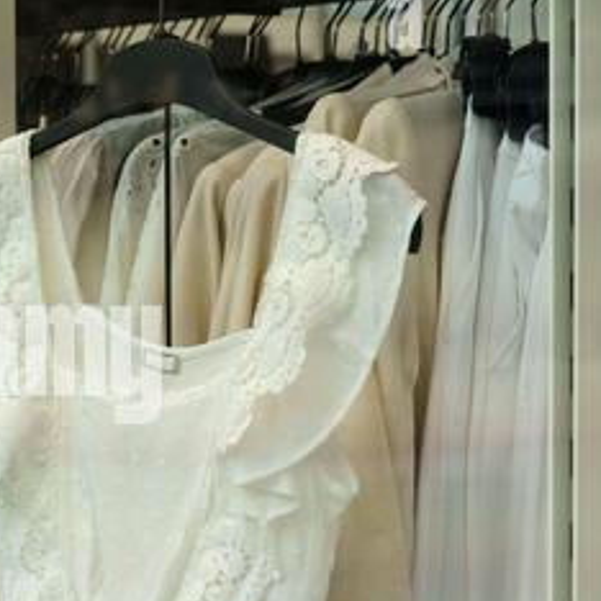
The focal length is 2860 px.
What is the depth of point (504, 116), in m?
2.577
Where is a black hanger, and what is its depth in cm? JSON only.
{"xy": [160, 88], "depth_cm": 256.0}
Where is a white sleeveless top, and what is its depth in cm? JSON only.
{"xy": [178, 489], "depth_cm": 255.7}
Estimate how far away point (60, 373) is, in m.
2.619
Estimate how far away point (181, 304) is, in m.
2.589
